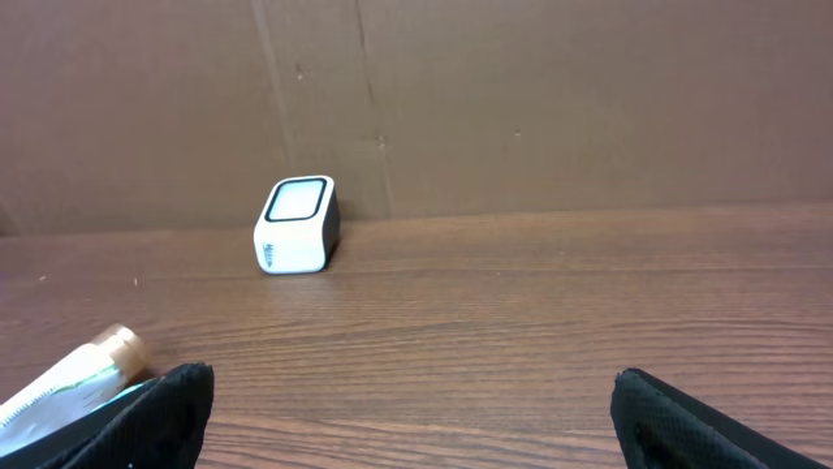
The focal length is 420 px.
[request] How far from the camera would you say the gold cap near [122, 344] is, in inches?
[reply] 14.0 in
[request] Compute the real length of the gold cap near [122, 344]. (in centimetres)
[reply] 4.6 cm
